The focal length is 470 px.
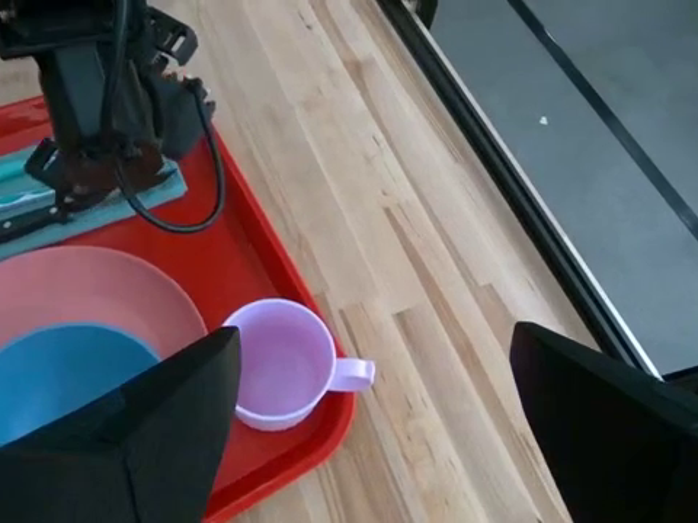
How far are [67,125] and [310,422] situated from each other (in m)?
0.28

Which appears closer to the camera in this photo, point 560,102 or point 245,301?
point 245,301

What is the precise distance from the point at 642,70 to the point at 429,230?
2073mm

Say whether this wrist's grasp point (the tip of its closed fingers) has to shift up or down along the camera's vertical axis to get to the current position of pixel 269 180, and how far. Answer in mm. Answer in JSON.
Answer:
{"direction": "up", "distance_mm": 104}

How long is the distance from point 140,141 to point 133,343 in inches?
5.51

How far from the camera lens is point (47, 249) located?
1.385 feet

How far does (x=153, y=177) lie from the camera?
0.32 metres

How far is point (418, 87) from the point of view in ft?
1.94

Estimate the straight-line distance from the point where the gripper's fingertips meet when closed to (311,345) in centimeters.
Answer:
25.2

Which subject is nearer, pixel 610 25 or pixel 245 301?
pixel 245 301

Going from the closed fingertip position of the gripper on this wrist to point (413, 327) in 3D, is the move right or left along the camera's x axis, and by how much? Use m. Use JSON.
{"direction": "right", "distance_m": 0.054}

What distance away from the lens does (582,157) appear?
5.766ft

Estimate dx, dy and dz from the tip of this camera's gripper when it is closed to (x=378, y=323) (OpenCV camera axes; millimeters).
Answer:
(21, 39, 337)

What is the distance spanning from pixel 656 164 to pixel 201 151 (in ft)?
6.10

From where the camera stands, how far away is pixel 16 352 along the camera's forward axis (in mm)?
311

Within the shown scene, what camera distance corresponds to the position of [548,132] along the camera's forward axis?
1.79 m

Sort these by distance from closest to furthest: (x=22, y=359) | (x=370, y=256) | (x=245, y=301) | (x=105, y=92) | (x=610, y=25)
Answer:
(x=105, y=92) → (x=22, y=359) → (x=245, y=301) → (x=370, y=256) → (x=610, y=25)

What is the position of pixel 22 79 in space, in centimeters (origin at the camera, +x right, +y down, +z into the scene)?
(-36.0, -20.1, 50.3)

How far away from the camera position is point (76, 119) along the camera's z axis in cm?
25.9

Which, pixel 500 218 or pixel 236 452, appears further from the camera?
pixel 500 218

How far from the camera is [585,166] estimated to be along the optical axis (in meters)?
1.74

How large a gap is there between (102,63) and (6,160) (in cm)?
26.0

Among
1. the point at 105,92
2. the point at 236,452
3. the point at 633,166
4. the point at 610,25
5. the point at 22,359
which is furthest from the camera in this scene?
the point at 610,25

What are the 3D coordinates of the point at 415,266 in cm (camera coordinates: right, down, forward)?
(6.6, 0.5, 47.8)

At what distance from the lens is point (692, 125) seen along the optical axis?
1926 mm

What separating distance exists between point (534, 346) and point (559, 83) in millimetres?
2126

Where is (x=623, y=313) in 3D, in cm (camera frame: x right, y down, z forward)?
(84.8, 16.0, 148.9)
